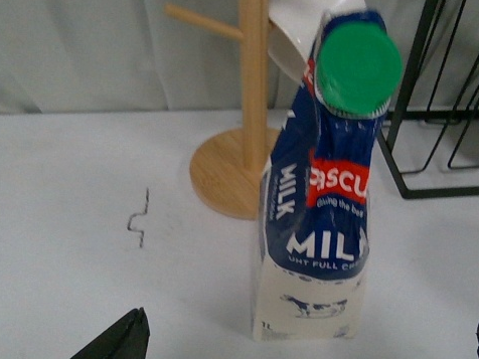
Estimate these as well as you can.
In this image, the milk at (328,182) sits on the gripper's right.
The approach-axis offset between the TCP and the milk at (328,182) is 71 millimeters.
